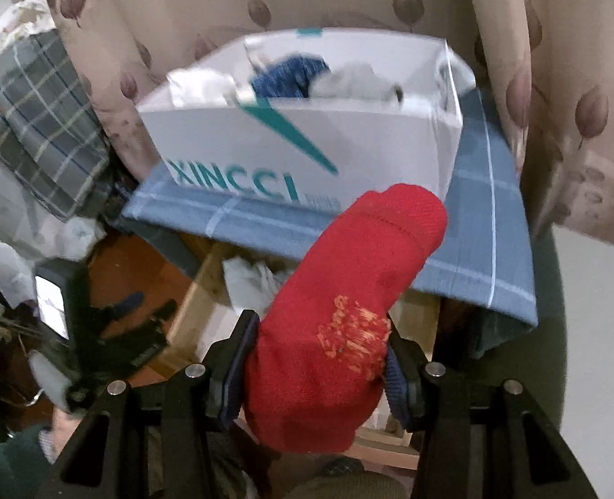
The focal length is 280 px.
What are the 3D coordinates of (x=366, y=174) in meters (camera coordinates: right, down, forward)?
(0.043, -0.054, 0.193)

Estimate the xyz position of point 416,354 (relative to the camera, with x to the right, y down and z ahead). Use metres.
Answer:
(0.037, 0.036, 0.085)

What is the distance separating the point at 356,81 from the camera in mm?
189

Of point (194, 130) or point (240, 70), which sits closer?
point (194, 130)

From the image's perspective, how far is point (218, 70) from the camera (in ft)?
1.001

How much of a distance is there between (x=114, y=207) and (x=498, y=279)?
1.090 m

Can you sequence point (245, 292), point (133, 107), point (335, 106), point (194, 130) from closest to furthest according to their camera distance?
1. point (335, 106)
2. point (194, 130)
3. point (245, 292)
4. point (133, 107)

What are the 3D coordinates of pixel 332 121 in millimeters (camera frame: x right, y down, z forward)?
(15, -81, 163)

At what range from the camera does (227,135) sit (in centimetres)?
20.7

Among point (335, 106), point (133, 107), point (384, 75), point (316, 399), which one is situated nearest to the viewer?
point (316, 399)

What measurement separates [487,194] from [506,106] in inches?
5.25

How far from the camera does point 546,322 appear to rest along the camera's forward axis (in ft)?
0.734

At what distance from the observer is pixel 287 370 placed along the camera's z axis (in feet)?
0.288

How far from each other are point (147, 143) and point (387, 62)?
0.663 m

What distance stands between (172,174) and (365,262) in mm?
281

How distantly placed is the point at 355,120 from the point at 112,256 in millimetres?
1122

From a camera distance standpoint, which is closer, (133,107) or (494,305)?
(494,305)

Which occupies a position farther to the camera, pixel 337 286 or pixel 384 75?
pixel 384 75

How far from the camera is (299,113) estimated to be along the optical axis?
16.4 centimetres

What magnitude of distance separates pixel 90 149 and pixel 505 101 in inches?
43.87

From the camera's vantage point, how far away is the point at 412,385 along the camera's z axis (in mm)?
69

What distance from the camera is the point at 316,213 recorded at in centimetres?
24.8

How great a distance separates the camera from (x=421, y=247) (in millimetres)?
101
